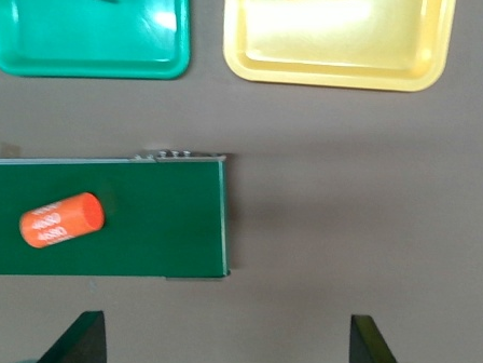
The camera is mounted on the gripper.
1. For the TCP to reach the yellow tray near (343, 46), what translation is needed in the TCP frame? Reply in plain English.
Roughly 12.0 cm to the right, 17.4 cm up and 38.2 cm forward.
